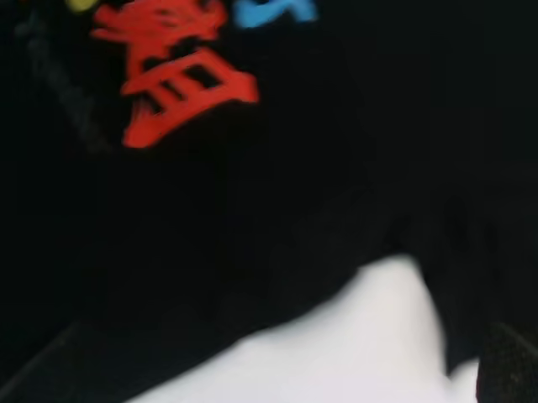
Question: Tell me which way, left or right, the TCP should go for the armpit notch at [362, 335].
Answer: From what I can see, right.

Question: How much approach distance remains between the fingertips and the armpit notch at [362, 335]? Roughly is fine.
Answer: Approx. 0.14 m.

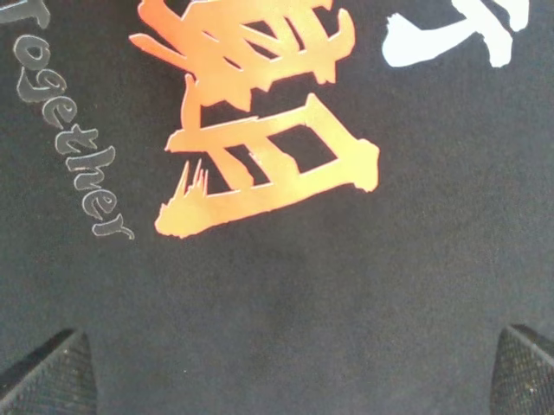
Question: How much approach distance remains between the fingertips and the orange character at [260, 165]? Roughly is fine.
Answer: Approx. 0.06 m.

